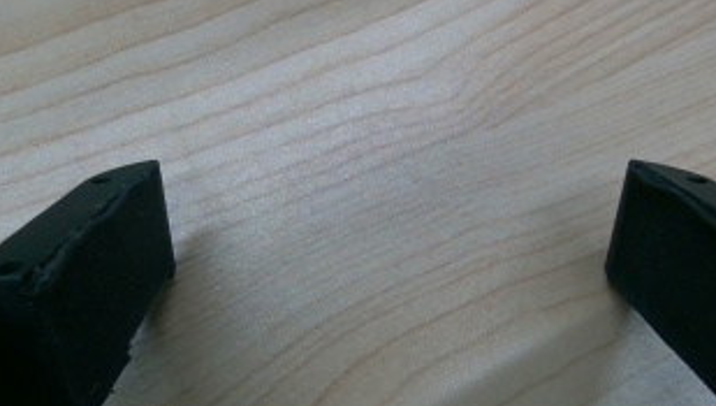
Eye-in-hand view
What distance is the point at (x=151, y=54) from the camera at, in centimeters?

12 cm

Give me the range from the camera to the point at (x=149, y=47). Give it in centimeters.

12 cm

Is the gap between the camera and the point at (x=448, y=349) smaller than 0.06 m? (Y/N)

N

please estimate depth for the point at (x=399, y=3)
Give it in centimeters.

13 cm

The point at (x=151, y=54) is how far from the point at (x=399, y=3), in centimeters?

6 cm

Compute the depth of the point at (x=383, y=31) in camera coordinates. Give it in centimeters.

13 cm

